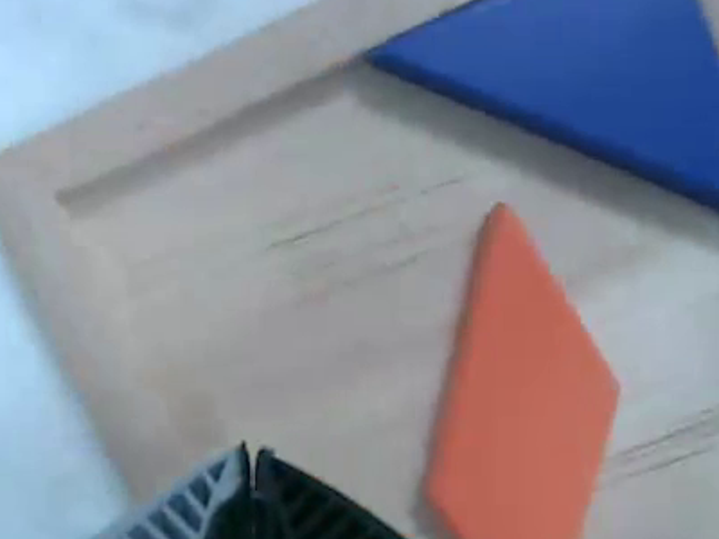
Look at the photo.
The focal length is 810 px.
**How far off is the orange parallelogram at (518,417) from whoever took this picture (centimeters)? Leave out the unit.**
13.4

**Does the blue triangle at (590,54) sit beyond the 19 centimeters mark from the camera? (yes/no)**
no

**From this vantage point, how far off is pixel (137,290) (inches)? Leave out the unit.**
5.0

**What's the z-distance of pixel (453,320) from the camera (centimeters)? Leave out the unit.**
13.3

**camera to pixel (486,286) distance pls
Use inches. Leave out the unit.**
5.2

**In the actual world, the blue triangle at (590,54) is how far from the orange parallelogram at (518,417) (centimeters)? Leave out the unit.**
5.7

